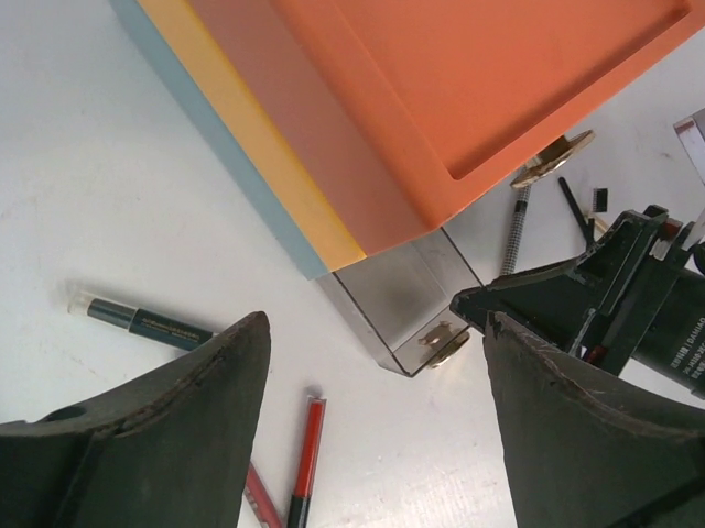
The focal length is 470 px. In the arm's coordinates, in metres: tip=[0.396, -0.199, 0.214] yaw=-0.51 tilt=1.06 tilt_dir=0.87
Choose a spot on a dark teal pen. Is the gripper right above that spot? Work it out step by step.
Dark teal pen: pixel (138, 320)
Where the gripper would land: (289, 330)
Error right in the image ≈ -0.096 m
Error up in the image ≈ 0.006 m
Image right, in the arm's axes = (cos(yaw), sin(yaw)) = (cos(-0.51), sin(-0.51)) = (0.873, -0.488)
Image up, in the arm's axes = (-sin(yaw), cos(yaw)) = (0.488, 0.873)
Move = error right × image right + error up × image up = -0.096 × (0.873, -0.488) + 0.006 × (0.488, 0.873) = (-0.081, 0.052) m
Target = tip + move = (0.396, -0.199) + (-0.081, 0.052) = (0.315, -0.147) m
Distance to move = √((-0.081)² + 0.052²) = 0.096 m
Lined up (within 0.02 m)? 0.096 ≥ 0.02, so no
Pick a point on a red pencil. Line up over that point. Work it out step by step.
Red pencil: pixel (311, 442)
Where the gripper would land: (289, 330)
Error right in the image ≈ 0.016 m
Error up in the image ≈ -0.077 m
Image right, in the arm's axes = (cos(yaw), sin(yaw)) = (cos(-0.51), sin(-0.51)) = (0.873, -0.488)
Image up, in the arm's axes = (-sin(yaw), cos(yaw)) = (0.488, 0.873)
Move = error right × image right + error up × image up = 0.016 × (0.873, -0.488) + (-0.077) × (0.488, 0.873) = (-0.024, -0.075) m
Target = tip + move = (0.396, -0.199) + (-0.024, -0.075) = (0.372, -0.274) m
Distance to move = √((-0.024)² + (-0.075)²) = 0.079 m
Already lined up (within 0.02 m)? 0.079 ≥ 0.02, so no
